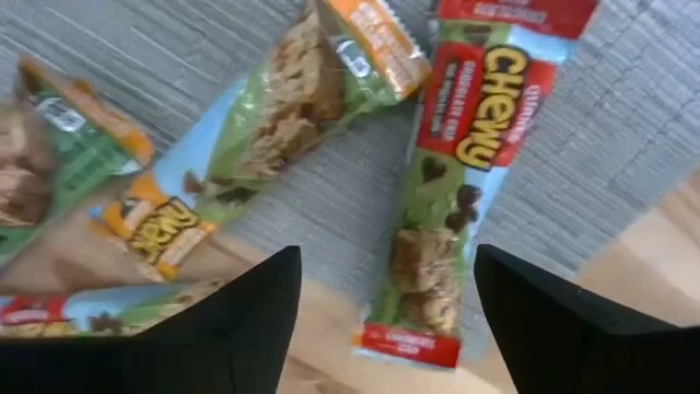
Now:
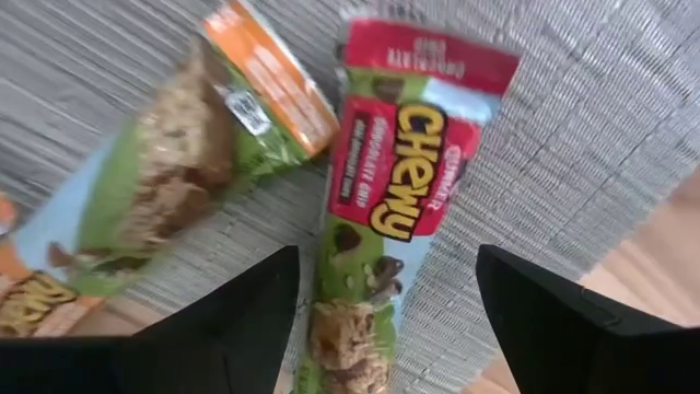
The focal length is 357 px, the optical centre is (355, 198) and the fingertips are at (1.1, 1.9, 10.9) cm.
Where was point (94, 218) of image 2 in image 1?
[223, 149]
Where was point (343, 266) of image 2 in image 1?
[429, 195]
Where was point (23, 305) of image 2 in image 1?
[158, 228]
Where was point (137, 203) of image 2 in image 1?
[259, 136]
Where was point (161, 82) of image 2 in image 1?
[277, 34]
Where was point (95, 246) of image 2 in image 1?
[220, 176]
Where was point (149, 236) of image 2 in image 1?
[263, 168]
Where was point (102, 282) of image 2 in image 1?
[220, 210]
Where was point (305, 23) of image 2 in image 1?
out of view
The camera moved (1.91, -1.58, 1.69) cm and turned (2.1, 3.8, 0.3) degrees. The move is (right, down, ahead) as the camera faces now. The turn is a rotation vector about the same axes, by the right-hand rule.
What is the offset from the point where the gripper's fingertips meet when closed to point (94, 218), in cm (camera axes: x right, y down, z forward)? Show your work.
Same point in image 1: (223, 149)
Lens distortion: small
With the camera's turn undone = (223, 149) rotated by (-2.1, -3.8, -0.3) degrees = (196, 162)
Parallax in x = 196 − 94 = 102 px
Pixels from centre = 196 − 355 = -159 px
Depth = (focal length × move right − pixels from centre × move ahead) ÷ parallax = (357 × 1.91 − (-159) × 1.69) ÷ 102 = (681.87 − (-268.71)) ÷ 102 = 950.58 ÷ 102 = 9.3 cm
Right of the camera = (x − centre x) × depth ÷ focal length = (94 − 355) × 9.3 ÷ 357 = -6.8 cm
Down from the camera = (y − centre y) × depth ÷ focal length = (218 − 198) × 9.3 ÷ 357 = 0.5 cm
Offset = (right, down, depth) − fingertips = (-6.8, 0.5, 9.3) − (1.1, 1.9, 10.9) = (-7.9, -1.4, -1.6) cm
Between the fingers? no
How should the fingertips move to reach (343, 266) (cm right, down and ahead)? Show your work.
Same point in image 1: (429, 195)
Lens distortion: small
With the camera's turn undone = (429, 195) rotated by (-2.1, -3.8, -0.3) degrees = (405, 208)
Parallax in x = 405 − 343 = 62 px
Pixels from centre = 405 − 355 = 50 px
Depth = (focal length × move right − pixels from centre × move ahead) ÷ parallax = (357 × 1.91 − 50 × 1.69) ÷ 62 = (681.87 − 84.5) ÷ 62 = 597.37 ÷ 62 = 9.6 cm
Right of the camera = (x − centre x) × depth ÷ focal length = (343 − 355) × 9.6 ÷ 357 = -0.3 cm
Down from the camera = (y − centre y) × depth ÷ focal length = (266 − 198) × 9.6 ÷ 357 = 1.8 cm
Offset = (right, down, depth) − fingertips = (-0.3, 1.8, 9.6) − (1.1, 1.9, 10.9) = (-1.4, -0.1, -1.3) cm
Between the fingers? yes
